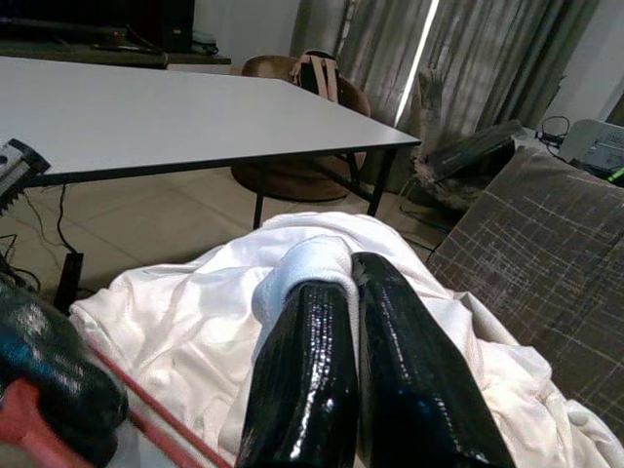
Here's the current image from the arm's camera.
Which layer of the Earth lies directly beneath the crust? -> The mantle
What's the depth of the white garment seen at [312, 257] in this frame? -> Its depth is about 8.8 cm.
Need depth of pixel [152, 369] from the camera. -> Somewhere near 24.1 cm.
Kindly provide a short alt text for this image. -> A robotic gripper handles white fabric near a table indoors.
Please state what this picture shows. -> Black gripper fingers are positioned over a crumpled white cloth in a room with a white-topped table, a chair and grey curtains.
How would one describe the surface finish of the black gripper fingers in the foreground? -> Glossy and reflective
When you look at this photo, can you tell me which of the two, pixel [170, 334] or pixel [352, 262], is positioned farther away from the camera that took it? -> Pixel [170, 334] sits farther back.
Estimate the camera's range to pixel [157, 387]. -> Around 23.4 cm.
